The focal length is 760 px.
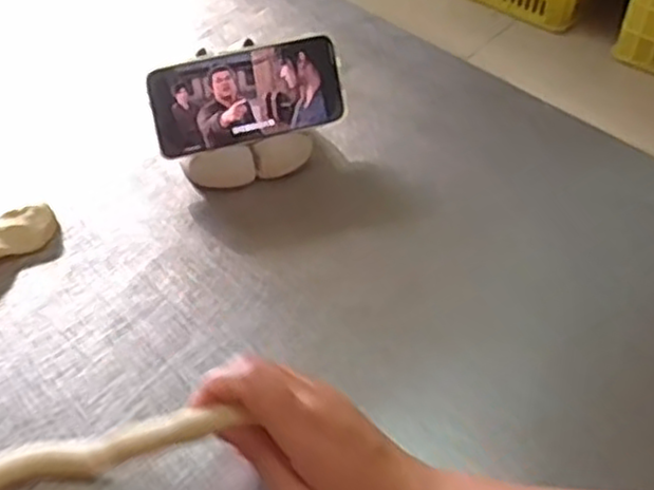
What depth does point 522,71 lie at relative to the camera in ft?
6.011

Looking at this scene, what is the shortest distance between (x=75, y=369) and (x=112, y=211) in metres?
0.137

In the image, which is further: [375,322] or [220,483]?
[375,322]

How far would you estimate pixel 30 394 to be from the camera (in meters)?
0.484

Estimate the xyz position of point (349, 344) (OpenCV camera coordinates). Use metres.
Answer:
(0.012, 0.064, 0.522)

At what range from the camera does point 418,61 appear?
28.55 inches

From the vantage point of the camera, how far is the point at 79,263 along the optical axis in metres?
0.551

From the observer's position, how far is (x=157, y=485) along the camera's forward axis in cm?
45.8

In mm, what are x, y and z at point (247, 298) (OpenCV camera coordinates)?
(-57, 36, 538)

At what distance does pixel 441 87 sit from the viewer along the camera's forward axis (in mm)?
699

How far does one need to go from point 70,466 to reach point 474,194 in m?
0.355

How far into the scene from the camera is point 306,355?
513 mm

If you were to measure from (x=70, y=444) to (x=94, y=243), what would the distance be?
0.544 ft

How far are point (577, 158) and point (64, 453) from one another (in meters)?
0.448

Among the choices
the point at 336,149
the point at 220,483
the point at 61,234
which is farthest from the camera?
the point at 336,149

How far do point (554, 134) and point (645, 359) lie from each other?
0.203 m

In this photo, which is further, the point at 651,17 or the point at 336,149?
the point at 651,17

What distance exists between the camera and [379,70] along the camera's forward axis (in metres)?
0.715

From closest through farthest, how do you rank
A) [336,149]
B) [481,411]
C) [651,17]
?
[481,411] < [336,149] < [651,17]

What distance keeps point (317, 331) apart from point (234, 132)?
17.4cm

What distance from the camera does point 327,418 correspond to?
41.1 centimetres

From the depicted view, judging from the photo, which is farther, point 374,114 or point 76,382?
point 374,114

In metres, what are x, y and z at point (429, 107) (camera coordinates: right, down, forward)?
(0.089, -0.123, 0.681)
